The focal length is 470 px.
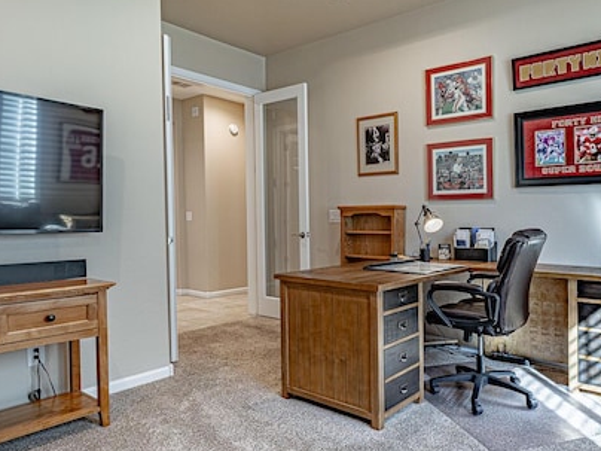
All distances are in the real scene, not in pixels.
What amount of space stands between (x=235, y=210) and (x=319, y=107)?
2595 mm

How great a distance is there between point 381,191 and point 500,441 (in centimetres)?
254

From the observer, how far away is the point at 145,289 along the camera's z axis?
3264mm

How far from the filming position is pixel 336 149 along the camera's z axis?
4.69 m

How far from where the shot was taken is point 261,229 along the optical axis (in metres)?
5.25

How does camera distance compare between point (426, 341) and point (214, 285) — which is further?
point (214, 285)

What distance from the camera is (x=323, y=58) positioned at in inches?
189

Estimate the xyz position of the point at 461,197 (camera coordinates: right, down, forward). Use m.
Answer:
(1.33, -0.23, 3.75)

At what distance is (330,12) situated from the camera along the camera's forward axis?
13.6ft

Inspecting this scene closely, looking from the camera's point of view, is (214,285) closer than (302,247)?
No

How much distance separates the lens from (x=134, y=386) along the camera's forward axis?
3.18 metres

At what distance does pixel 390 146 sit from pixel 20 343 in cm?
312

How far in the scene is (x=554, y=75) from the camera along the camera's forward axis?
10.6 feet

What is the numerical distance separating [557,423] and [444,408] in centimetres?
60

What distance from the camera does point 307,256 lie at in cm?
490

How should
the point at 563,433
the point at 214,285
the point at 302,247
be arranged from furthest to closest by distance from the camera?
the point at 214,285
the point at 302,247
the point at 563,433

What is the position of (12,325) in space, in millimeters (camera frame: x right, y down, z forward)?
(-1288, 454, 2271)

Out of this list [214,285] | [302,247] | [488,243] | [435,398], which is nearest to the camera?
[435,398]

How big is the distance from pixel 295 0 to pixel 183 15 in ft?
3.39

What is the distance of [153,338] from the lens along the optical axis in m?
3.31

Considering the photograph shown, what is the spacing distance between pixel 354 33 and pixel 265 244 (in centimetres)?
234

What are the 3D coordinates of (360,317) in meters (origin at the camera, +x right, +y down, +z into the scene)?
(0.32, 0.48, 2.42)

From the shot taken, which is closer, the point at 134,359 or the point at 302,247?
the point at 134,359
